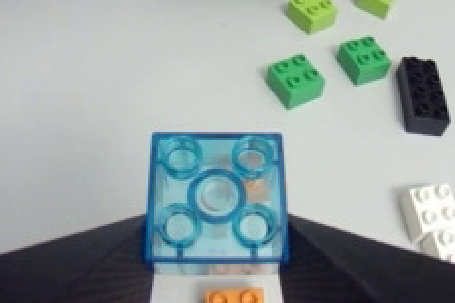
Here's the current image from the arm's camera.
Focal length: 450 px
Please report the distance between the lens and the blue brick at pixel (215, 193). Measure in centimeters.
About 10.6 cm
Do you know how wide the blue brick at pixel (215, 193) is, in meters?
About 0.033 m
